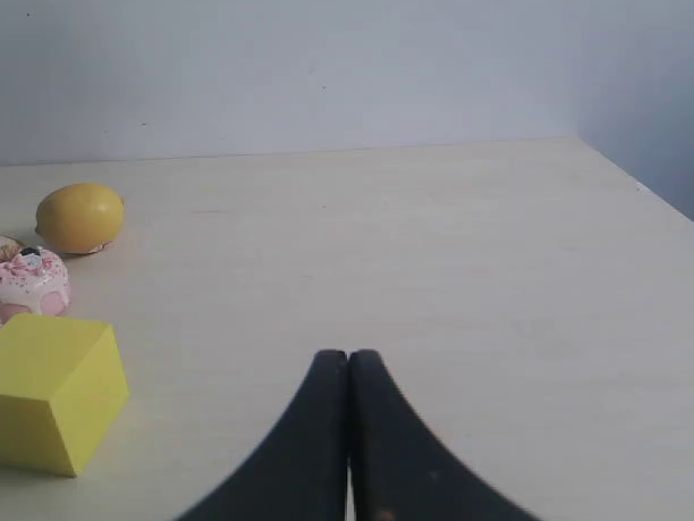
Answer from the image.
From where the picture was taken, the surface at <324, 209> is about 22.2 in away.
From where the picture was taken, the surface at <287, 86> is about 24.9 in away.
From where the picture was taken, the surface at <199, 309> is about 16.9 in away.
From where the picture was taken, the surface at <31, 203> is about 22.3 in away.
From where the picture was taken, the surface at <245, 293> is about 17.6 in away.
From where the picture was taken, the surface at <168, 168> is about 25.1 in away.
